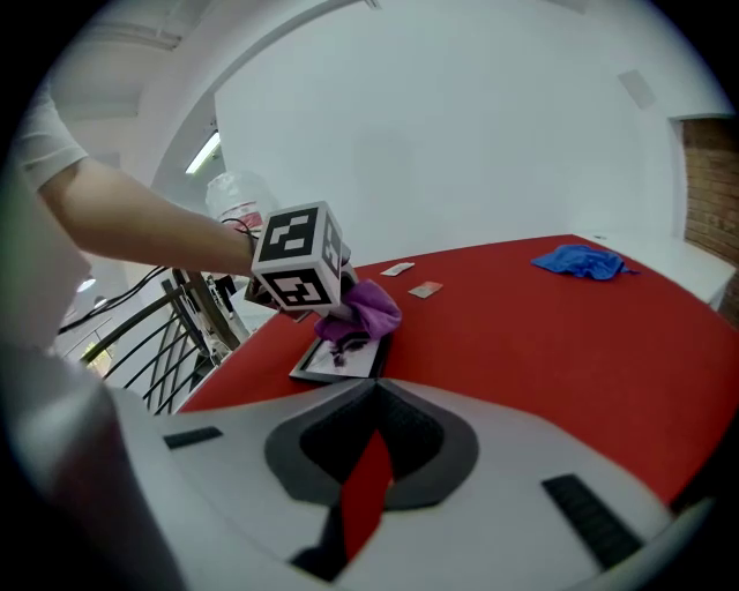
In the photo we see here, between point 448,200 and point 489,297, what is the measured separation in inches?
17.95

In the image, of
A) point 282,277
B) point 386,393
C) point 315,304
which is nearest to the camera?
point 386,393

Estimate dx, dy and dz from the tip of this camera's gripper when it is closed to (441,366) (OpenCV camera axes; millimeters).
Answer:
(103, 48, 115)

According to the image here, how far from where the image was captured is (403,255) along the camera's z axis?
738 mm

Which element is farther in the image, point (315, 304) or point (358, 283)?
point (358, 283)

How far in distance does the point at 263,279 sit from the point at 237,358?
0.372 metres

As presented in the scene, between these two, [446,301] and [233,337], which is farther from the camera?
[233,337]

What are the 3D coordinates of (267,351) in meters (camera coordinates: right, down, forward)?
(-0.246, 0.136, 0.363)

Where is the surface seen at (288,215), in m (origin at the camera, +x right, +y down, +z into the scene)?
(-0.080, -0.074, 0.147)

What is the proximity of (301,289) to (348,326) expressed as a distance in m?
0.156

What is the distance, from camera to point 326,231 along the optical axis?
145mm

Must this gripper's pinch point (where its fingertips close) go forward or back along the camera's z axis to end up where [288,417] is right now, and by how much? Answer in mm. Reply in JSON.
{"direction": "back", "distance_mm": 52}

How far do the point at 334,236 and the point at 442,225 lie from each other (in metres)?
0.609

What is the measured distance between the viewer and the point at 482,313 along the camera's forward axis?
11.46 inches

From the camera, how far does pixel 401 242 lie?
2.345 feet

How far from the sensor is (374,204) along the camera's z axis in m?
0.666

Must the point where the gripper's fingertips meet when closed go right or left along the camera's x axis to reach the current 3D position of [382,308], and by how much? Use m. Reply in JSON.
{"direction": "right", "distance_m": 0.024}

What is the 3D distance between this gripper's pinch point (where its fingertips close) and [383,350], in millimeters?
164

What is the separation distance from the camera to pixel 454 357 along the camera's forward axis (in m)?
0.228

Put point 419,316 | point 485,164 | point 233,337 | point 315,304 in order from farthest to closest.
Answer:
point 233,337, point 485,164, point 419,316, point 315,304

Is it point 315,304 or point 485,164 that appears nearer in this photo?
point 315,304

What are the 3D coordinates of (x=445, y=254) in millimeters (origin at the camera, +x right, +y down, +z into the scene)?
(286, -154, 645)

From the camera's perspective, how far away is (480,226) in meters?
0.605

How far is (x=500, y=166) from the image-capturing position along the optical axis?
0.479m

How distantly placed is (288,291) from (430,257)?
0.598 meters

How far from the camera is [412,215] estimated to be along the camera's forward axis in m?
0.651

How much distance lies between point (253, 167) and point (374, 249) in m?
0.777
